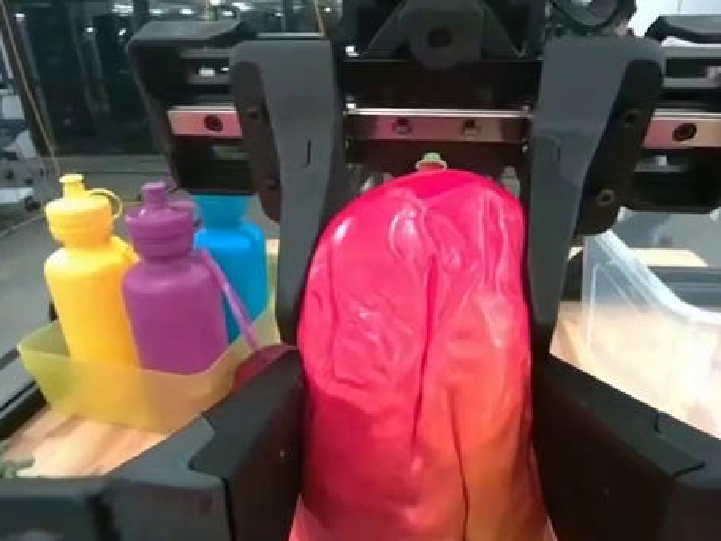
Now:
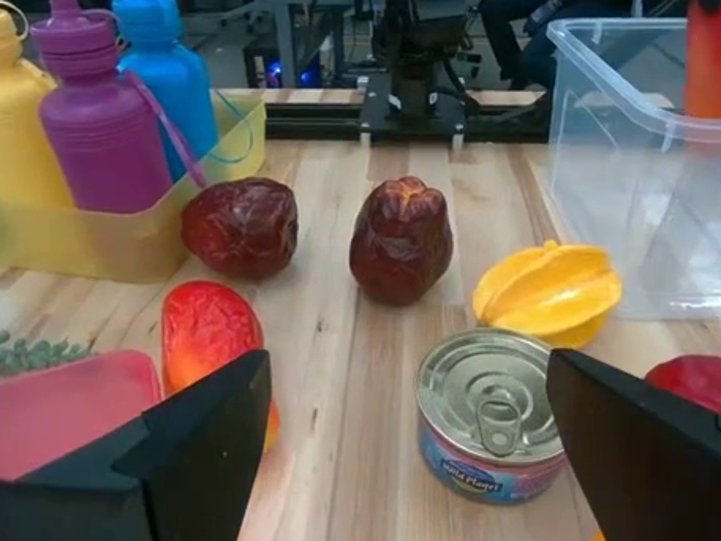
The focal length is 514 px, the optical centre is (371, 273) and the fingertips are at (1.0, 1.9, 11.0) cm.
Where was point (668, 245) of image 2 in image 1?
[710, 410]
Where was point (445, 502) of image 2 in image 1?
out of view
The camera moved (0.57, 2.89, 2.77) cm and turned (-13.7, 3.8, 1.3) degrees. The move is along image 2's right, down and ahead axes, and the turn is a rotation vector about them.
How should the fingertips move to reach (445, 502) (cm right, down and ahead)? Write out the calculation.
Match in image 1: out of view, so can't triangulate
Depth by eye ≈ 25.5 cm
Right of the camera = (x - centre x) * depth / focal length = (445 - 371) * 25.5 / 514 = 3.7 cm
Down from the camera = (y - centre y) * depth / focal length = (502 - 273) * 25.5 / 514 = 11.4 cm
Offset = (right, down, depth) - fingertips = (3.7, 11.4, 25.5) - (1.0, 1.9, 11.0) = (2.7, 9.5, 14.5) cm
Would closing now pinch that exact spot? no
